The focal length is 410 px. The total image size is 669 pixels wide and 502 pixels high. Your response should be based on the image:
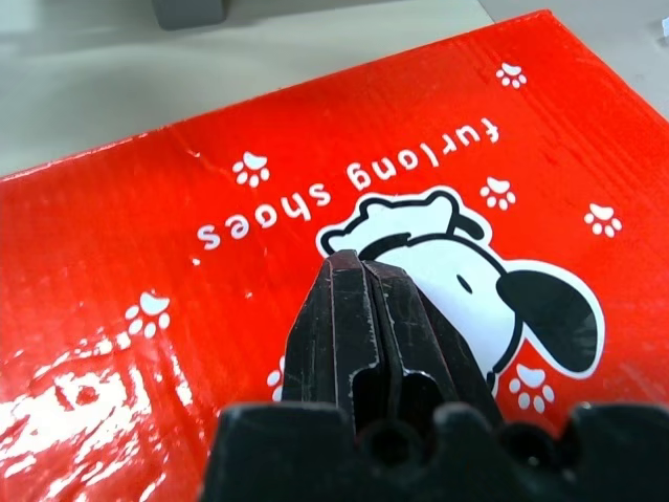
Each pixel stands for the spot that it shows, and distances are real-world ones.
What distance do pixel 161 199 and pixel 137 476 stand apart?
7.6 cm

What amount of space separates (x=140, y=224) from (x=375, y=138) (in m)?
0.081

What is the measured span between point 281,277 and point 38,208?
80mm

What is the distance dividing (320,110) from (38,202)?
97 millimetres

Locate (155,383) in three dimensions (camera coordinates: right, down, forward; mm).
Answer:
(-45, 33, 103)

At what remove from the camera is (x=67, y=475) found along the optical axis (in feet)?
0.299

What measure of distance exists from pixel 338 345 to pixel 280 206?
71 millimetres

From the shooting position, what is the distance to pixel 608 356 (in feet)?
0.362

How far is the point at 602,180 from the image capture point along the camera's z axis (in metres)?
0.140

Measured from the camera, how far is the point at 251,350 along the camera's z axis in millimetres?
106

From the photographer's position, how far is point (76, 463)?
93 millimetres

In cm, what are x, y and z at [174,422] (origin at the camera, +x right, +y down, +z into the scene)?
(-3.9, 4.2, 9.9)

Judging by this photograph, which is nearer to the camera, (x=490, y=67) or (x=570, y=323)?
(x=570, y=323)

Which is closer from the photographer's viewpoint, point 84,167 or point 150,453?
point 150,453

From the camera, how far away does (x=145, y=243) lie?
11.9 centimetres

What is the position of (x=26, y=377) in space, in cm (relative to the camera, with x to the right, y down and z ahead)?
(-7.9, 3.3, 10.3)

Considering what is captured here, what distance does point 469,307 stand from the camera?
11.5 cm

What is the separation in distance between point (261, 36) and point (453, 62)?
0.439ft

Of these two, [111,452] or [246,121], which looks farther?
[246,121]

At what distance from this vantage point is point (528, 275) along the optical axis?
0.394 ft

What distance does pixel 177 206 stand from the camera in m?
0.125
